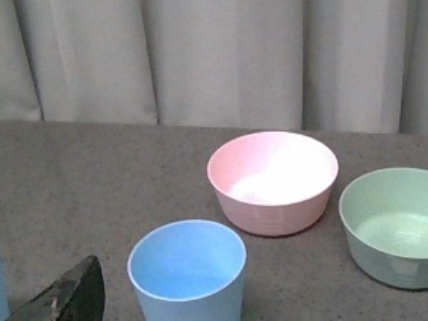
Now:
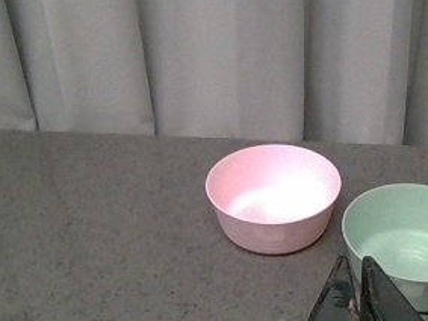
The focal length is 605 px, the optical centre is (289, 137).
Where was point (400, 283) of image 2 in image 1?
[394, 261]
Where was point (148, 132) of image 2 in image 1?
[151, 121]
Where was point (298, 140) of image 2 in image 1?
[297, 128]
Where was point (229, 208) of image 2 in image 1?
[230, 192]
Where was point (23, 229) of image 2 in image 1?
[30, 213]
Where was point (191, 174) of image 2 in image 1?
[193, 161]
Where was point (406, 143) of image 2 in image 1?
[402, 131]
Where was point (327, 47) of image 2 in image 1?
[325, 38]
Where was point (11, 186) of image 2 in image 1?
[18, 173]
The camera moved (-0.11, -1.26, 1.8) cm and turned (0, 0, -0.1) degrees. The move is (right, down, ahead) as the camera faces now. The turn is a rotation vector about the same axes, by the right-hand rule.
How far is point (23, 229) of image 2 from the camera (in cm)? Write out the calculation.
In image 1: (30, 213)
Lens distortion: small
Corrected for the turn = (30, 213) rotated by (0, 0, 0.1) degrees = (30, 213)
Disparity in y = 213 - 229 = -16 px
Pixels from centre = 213 - 137 = 76 px
Depth = (focal length * move down - pixels from centre * move ahead) / disparity = (605 * (-1.26) - 76 * 1.8) / (-16) = (-762.3 - 136.8) / (-16) = -899.1 / (-16) = 56.2 cm
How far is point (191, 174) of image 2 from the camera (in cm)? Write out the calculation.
In image 1: (193, 161)
Lens distortion: small
Corrected for the turn = (193, 161) rotated by (0, 0, 0.1) degrees = (193, 161)
Disparity in y = 161 - 174 = -13 px
Pixels from centre = 161 - 137 = 24 px
Depth = (focal length * move down - pixels from centre * move ahead) / disparity = (605 * (-1.26) - 24 * 1.8) / (-13) = (-762.3 - 43.2) / (-13) = -805.5 / (-13) = 62.0 cm
